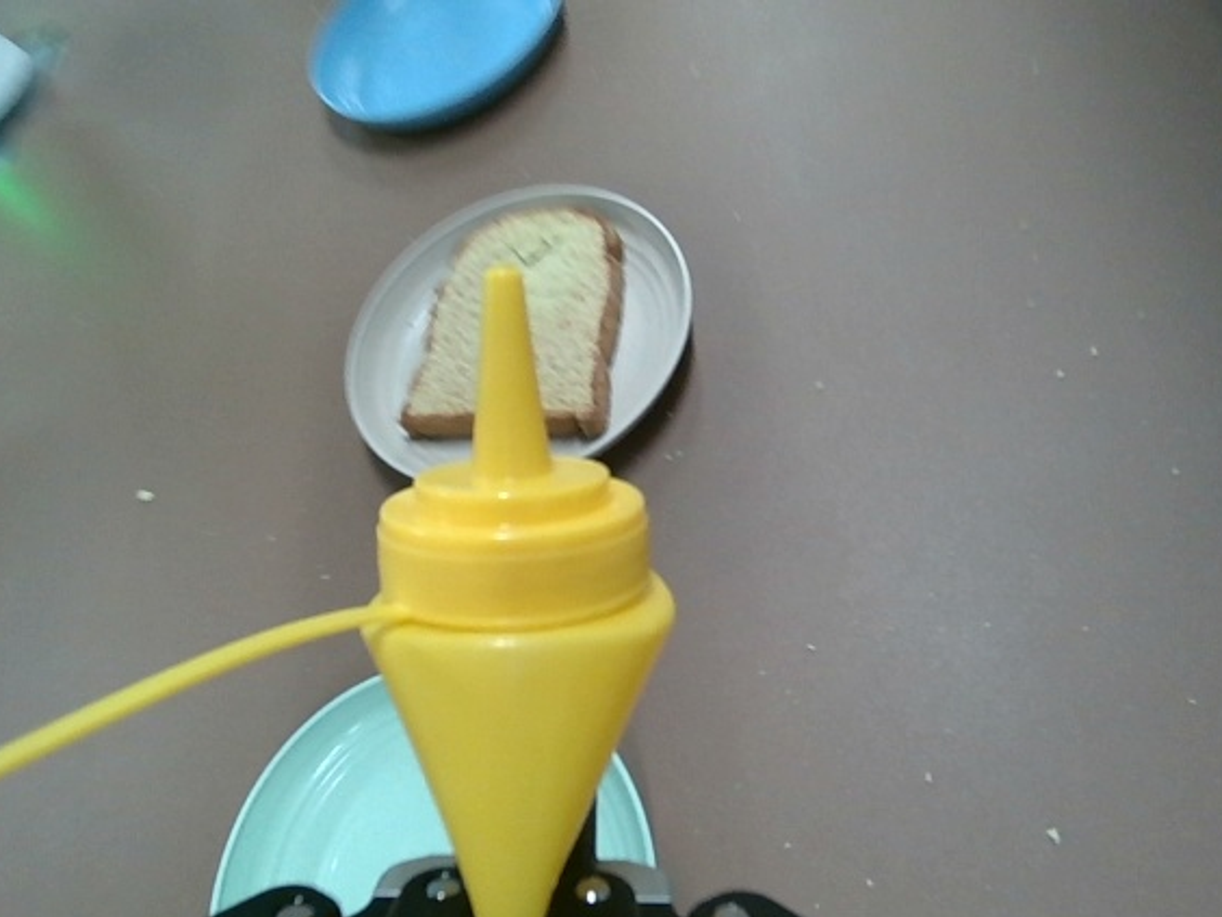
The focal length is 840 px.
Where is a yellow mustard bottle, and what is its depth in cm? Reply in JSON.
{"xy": [514, 553], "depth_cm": 10.6}
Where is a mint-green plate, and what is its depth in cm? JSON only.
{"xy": [341, 811], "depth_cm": 38.2}
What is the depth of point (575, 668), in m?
0.11
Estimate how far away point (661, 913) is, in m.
0.12
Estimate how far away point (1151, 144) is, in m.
0.42
